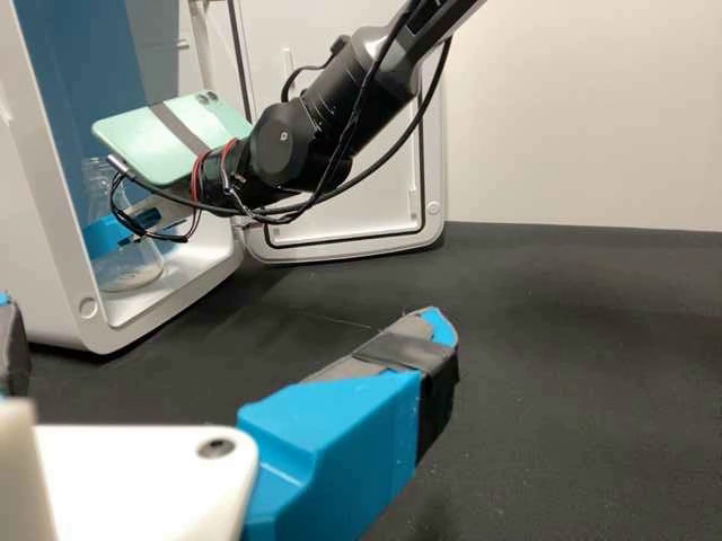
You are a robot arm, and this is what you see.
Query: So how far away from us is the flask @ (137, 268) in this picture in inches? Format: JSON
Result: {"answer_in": 22.3}
